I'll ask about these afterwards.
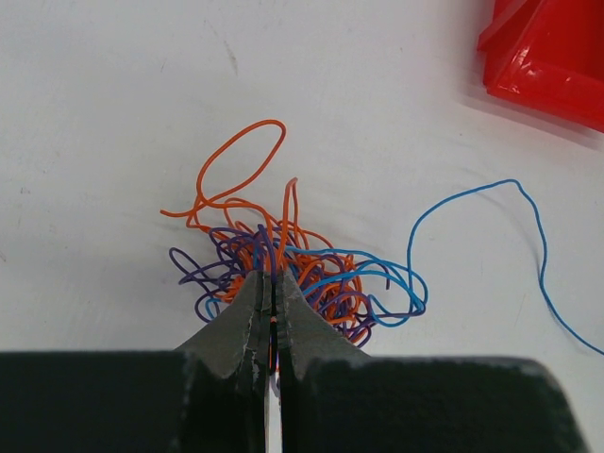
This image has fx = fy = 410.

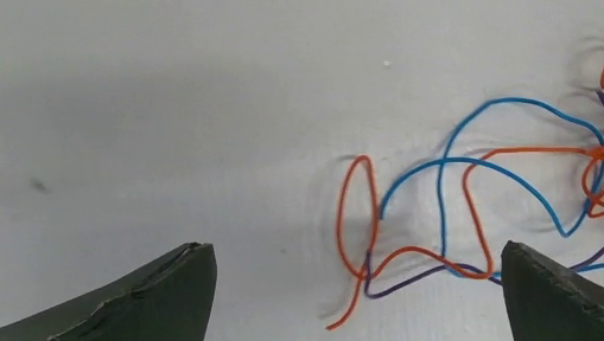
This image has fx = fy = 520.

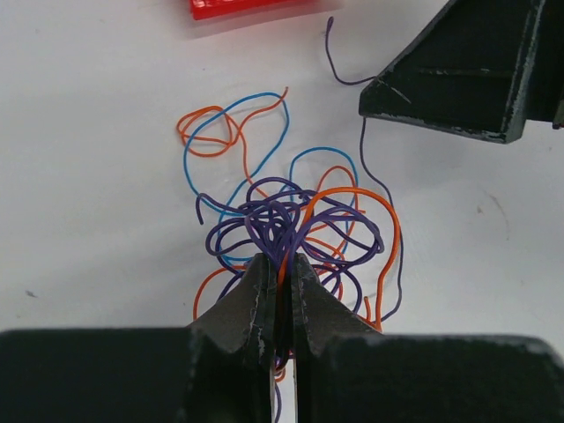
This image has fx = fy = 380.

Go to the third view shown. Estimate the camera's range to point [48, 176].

0.239 metres

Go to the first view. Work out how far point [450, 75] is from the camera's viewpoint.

0.312 metres

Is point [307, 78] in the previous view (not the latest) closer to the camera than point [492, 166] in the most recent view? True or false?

true

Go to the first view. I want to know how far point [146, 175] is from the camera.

0.247 metres

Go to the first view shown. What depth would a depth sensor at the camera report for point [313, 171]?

0.271 metres

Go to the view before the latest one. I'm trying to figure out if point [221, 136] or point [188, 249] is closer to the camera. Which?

point [188, 249]

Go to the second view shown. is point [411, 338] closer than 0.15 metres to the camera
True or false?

false

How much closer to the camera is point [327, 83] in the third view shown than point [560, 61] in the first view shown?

0.054 metres

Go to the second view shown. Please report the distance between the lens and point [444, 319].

0.202 metres

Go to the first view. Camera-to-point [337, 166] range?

0.275 metres

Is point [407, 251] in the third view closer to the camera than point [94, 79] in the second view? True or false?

false

